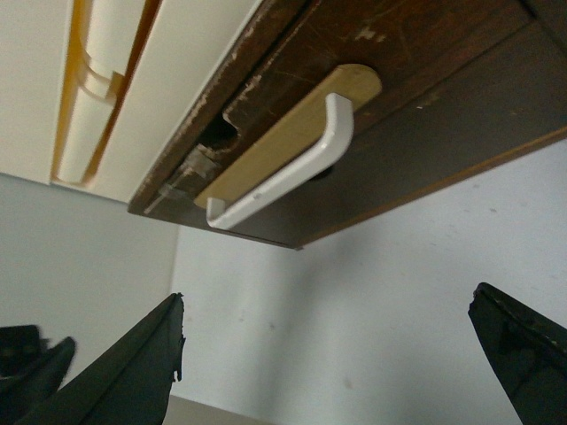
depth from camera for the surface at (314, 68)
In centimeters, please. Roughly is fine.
Close to 17 centimeters.
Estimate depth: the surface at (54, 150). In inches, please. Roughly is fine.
Close to 10 inches.
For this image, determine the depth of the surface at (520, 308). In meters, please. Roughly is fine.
Estimated at 0.08 meters.
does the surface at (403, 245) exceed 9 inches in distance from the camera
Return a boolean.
true
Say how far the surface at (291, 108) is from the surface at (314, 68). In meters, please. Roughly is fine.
I get 0.03 meters.
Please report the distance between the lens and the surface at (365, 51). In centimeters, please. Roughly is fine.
Around 16 centimeters.
